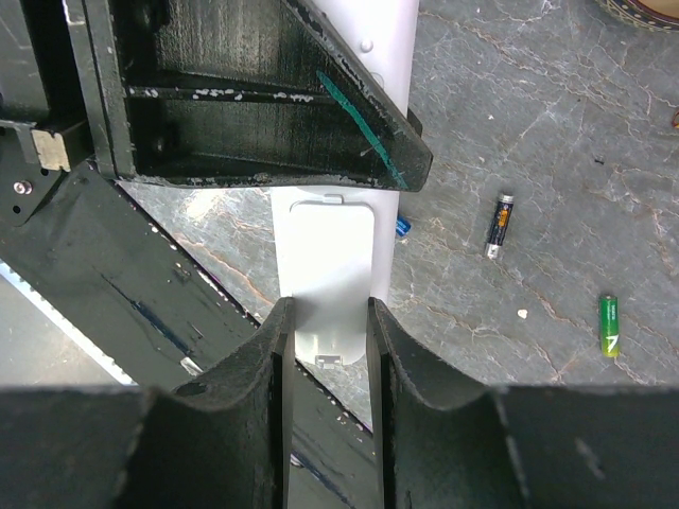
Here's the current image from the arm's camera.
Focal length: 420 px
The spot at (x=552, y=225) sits 0.274 meters from the camera.
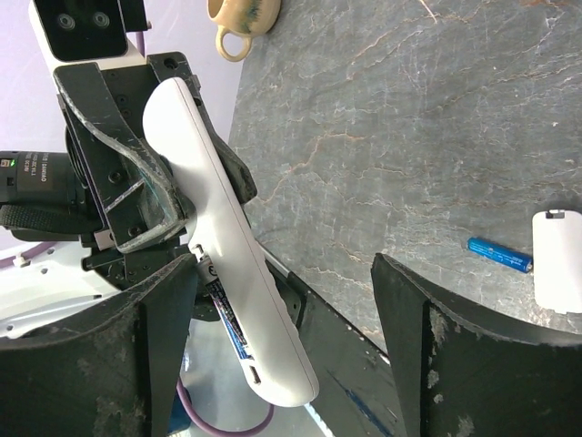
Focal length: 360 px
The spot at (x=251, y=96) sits 0.591 meters from the camera.
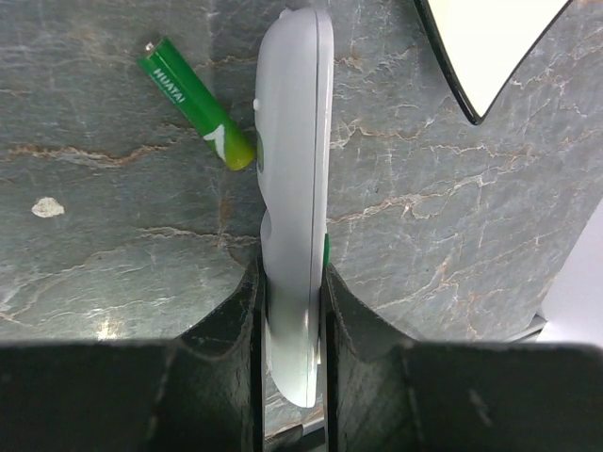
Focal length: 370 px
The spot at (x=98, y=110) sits 0.099 meters from the camera.
